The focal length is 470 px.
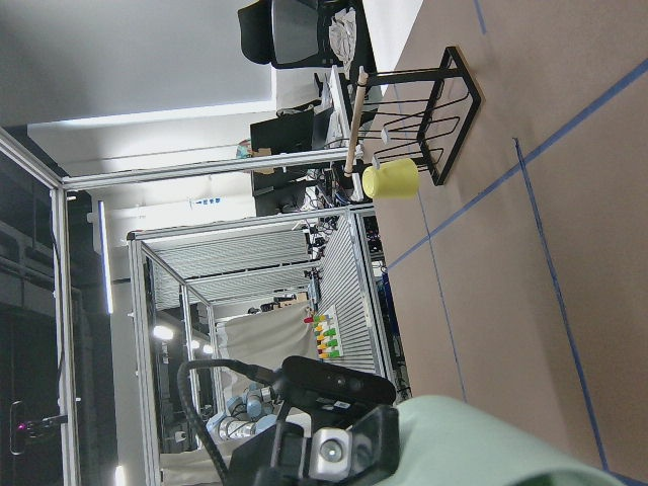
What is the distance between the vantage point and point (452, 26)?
2.576 ft

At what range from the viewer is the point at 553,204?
0.59 metres

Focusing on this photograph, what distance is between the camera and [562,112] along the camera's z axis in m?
0.55

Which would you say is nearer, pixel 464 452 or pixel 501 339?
pixel 464 452

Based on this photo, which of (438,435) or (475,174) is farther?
(475,174)

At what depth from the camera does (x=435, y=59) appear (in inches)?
34.11

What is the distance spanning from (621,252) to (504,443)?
38.5 centimetres

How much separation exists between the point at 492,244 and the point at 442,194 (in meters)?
0.19

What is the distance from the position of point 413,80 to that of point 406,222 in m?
0.48

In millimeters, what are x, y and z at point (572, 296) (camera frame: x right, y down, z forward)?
(305, 68, 577)

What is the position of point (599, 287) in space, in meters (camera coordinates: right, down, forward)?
(0.309, 0.051, 0.527)

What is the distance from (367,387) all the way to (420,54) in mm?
775

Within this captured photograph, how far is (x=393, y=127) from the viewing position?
1.16 metres

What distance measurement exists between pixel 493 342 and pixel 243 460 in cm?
62.8

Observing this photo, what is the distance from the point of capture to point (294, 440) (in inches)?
9.32

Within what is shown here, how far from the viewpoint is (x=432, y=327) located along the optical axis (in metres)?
1.09

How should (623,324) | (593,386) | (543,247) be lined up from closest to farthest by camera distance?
(623,324), (593,386), (543,247)

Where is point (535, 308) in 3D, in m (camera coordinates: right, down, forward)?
(0.296, 0.095, 0.662)

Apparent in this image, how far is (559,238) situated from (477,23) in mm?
350

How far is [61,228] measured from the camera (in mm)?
1331

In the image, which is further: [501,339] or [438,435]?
[501,339]

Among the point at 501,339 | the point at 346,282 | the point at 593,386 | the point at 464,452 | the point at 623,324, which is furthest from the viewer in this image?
the point at 346,282

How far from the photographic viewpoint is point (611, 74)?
1.528 ft
